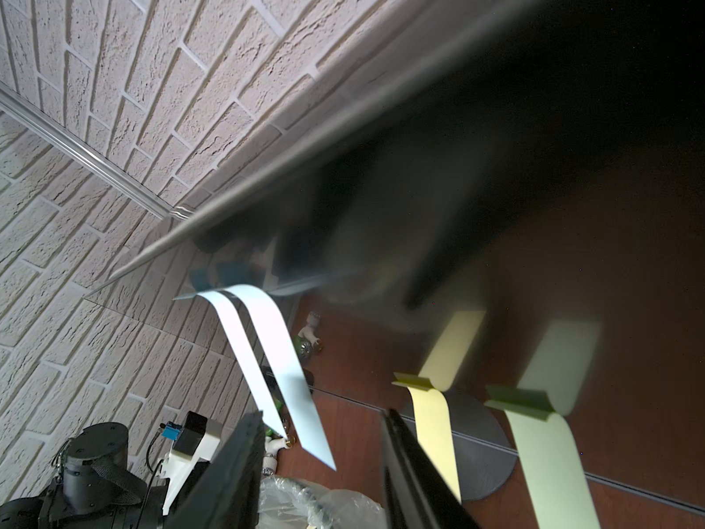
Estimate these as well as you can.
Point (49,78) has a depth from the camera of 20 inches.
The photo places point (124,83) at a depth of 18 inches.
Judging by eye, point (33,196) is 23 inches from the camera.
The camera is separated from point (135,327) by 27 inches.
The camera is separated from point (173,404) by 29 inches.
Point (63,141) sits 24 inches from the camera.
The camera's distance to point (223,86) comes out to 17 inches.
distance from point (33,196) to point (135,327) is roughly 14 inches
